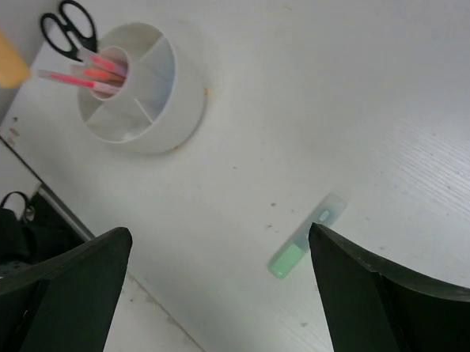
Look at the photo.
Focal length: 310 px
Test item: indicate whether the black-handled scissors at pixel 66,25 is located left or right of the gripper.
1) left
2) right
1

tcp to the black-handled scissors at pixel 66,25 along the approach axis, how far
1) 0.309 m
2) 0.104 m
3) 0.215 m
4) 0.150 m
1

